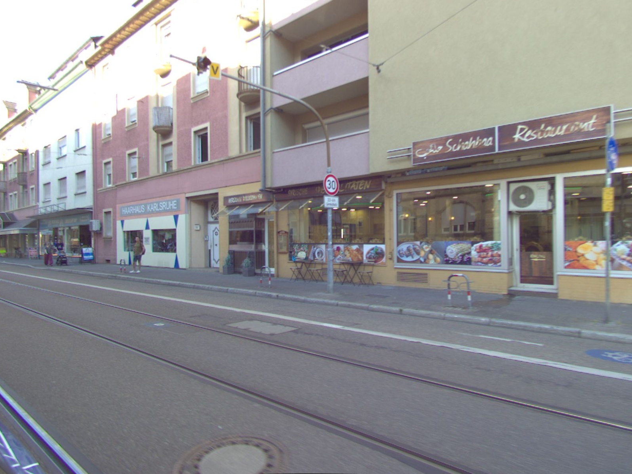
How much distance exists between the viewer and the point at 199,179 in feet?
61.2

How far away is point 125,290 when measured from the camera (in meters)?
13.2

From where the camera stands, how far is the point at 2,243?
44.8 metres

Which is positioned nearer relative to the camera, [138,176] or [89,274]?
[89,274]

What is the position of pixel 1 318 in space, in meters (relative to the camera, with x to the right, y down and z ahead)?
(-6.28, 1.59, 7.79)

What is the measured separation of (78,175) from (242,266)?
2018 centimetres

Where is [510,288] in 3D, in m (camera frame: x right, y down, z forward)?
(4.78, 1.22, 9.79)

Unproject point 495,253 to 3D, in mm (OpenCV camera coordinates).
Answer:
(4534, 402, 10047)

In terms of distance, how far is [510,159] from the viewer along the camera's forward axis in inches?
375

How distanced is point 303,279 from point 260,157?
5177 mm

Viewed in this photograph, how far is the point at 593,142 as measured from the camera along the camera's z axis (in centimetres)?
830

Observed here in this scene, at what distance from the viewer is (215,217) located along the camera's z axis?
63.3 ft

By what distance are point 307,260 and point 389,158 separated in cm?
472

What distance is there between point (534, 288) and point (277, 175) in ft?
28.7

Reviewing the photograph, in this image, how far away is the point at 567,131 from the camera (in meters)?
8.21

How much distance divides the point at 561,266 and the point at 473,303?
261 cm

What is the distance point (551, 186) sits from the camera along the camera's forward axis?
9.37m

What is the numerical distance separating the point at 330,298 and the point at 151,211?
14.9 m

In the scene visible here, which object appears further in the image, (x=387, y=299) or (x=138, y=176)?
(x=138, y=176)

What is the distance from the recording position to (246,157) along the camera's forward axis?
16.3m

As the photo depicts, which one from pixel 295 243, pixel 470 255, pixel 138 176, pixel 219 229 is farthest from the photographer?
pixel 138 176

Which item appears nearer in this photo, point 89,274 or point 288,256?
point 288,256

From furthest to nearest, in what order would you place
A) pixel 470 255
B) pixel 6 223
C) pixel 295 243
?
pixel 6 223, pixel 295 243, pixel 470 255
